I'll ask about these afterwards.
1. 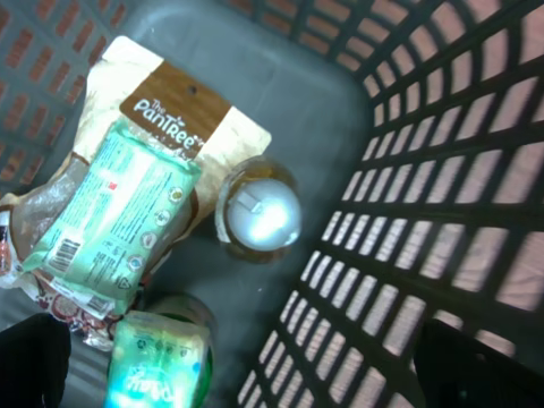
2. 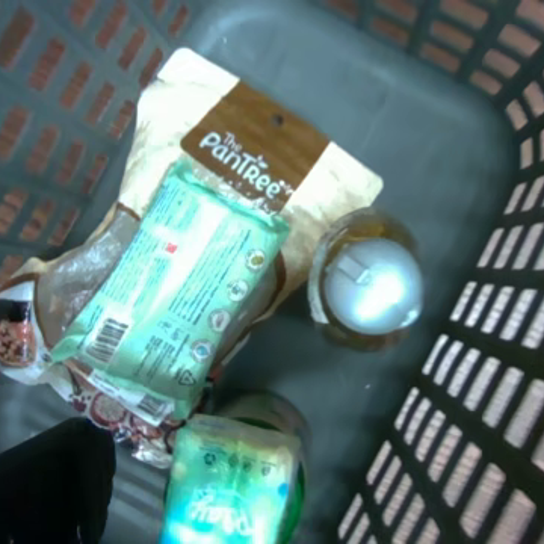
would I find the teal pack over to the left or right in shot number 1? left
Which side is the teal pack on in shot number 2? left
